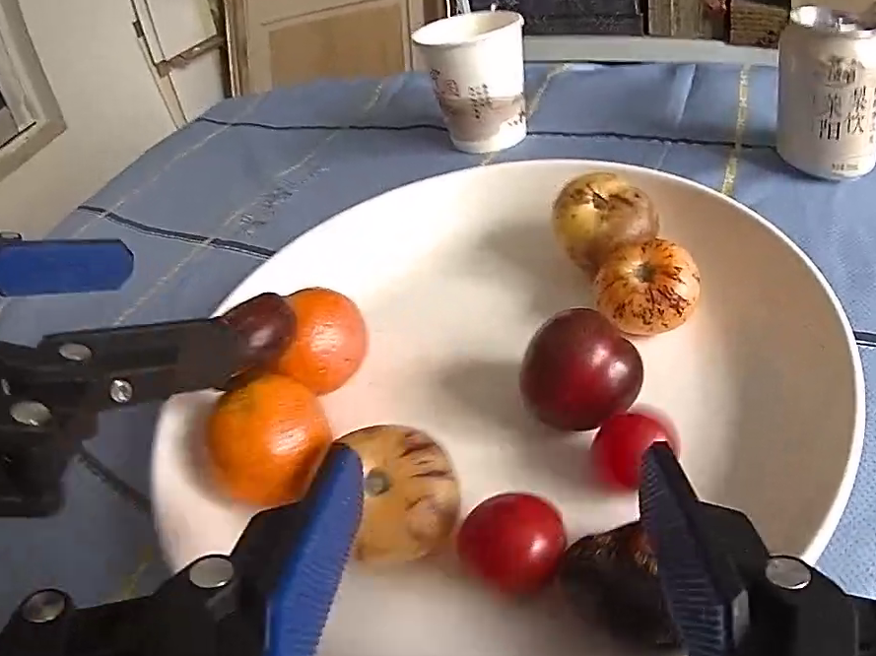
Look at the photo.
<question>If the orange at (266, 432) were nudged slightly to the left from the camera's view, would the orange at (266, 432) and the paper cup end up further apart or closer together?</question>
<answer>Further apart.</answer>
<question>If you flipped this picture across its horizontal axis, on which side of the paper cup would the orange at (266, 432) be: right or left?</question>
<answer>Left.</answer>
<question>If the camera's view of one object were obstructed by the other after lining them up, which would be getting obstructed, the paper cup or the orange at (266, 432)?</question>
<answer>The paper cup.</answer>
